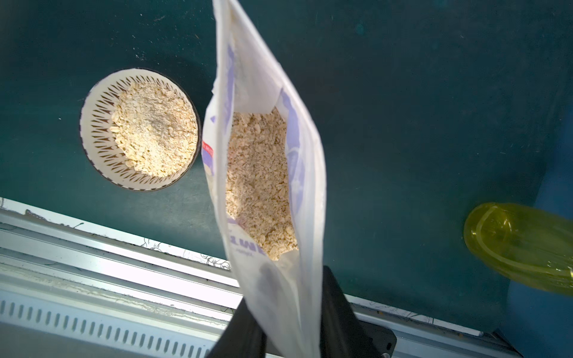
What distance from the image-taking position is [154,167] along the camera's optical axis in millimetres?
223

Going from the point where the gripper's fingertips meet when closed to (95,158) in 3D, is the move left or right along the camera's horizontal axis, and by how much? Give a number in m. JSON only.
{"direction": "left", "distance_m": 0.192}

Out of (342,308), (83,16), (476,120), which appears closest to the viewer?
(342,308)

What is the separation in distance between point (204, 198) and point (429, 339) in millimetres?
395

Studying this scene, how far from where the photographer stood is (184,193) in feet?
0.866

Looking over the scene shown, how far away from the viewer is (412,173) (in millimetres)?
288

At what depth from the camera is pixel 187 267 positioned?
0.269m

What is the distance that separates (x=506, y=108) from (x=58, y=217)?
2.056 feet

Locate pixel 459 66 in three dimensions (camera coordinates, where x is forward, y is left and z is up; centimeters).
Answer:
(28.2, -24.3, 13.8)

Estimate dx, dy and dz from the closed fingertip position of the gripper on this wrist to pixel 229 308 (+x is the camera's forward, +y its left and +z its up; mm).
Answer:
(183, 80, -127)

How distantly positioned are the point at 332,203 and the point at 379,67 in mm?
184

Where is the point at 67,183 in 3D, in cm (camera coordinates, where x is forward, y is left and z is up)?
(25.2, 27.5, -1.4)

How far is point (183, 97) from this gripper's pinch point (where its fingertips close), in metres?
0.201

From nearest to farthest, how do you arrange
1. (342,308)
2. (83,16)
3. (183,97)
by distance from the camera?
(342,308)
(183,97)
(83,16)

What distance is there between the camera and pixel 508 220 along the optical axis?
26.7cm

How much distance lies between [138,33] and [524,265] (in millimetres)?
526

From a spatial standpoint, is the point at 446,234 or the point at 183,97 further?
the point at 446,234

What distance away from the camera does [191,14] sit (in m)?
0.249

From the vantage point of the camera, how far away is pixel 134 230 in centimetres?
26.2

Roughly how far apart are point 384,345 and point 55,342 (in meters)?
0.439

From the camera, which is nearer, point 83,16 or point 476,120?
point 83,16

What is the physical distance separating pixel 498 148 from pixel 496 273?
181 mm

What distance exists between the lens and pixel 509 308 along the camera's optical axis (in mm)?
318

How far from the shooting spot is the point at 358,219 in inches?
11.27

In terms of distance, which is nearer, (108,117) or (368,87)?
(108,117)

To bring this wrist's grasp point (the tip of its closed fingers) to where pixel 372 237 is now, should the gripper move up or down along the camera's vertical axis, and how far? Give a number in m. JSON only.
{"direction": "down", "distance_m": 0.038}

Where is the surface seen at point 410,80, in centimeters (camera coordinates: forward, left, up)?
(27.8, -17.2, 11.7)
